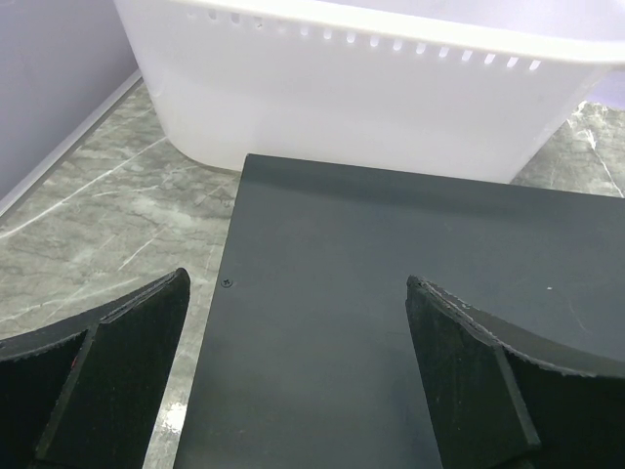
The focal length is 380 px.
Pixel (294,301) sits 202 mm from the camera.
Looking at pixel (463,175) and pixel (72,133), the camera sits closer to pixel (463,175).
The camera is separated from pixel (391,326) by 199 mm.
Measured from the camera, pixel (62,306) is 233 mm away.
